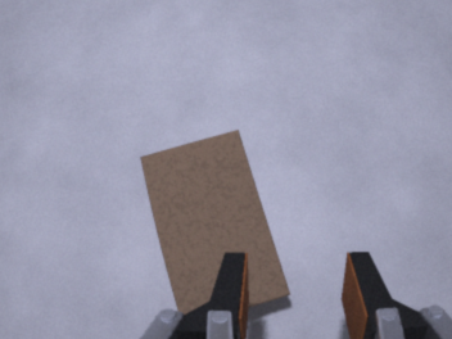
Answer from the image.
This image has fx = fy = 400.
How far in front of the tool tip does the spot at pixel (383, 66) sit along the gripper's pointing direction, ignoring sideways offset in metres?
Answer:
Roughly 0.165 meters
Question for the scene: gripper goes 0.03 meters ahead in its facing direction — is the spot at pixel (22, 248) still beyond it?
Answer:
Yes
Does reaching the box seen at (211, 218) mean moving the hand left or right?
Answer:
Left
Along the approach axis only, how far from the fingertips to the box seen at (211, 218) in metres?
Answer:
Roughly 0.065 meters
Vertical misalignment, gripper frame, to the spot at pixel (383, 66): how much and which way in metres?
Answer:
0.061 meters up
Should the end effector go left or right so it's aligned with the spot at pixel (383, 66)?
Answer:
Right
